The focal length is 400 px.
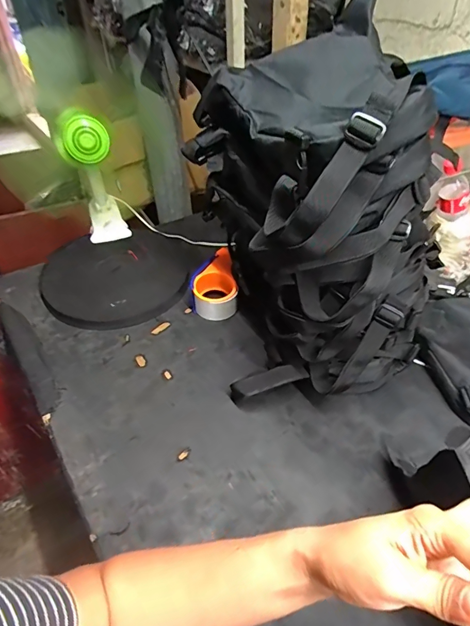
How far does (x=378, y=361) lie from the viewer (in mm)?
565

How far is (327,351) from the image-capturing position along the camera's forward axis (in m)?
0.515

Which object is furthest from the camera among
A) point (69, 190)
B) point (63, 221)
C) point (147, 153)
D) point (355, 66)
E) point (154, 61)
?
point (69, 190)

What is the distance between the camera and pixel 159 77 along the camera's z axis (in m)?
0.920

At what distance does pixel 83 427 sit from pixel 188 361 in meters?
0.184

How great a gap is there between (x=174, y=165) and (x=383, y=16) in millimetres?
803

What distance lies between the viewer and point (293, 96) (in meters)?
0.497

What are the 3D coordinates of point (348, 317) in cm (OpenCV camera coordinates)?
(13.1, 0.5, 45.2)

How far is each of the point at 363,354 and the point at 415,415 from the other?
0.142 meters

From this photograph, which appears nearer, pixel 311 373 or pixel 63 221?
pixel 311 373

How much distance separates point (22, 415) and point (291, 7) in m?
1.286

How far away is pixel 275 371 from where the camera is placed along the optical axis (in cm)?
56.3

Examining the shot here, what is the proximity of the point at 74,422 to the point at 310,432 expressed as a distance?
335 mm

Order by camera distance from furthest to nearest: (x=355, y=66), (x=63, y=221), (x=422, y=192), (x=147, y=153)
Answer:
(x=63, y=221) > (x=147, y=153) > (x=355, y=66) > (x=422, y=192)

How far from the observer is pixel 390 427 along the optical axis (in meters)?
0.555

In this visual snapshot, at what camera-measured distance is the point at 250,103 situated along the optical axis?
0.480 metres

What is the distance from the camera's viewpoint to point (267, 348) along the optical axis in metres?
0.597

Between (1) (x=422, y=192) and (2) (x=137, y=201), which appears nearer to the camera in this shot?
(1) (x=422, y=192)

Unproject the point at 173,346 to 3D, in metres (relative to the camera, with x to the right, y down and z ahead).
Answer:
(-0.104, 0.057, 0.681)

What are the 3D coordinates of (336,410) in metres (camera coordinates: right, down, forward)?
(0.151, 0.146, 0.581)

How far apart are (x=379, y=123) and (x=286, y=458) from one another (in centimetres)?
40.7

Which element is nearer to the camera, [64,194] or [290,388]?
[290,388]

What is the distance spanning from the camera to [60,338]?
2.313 ft
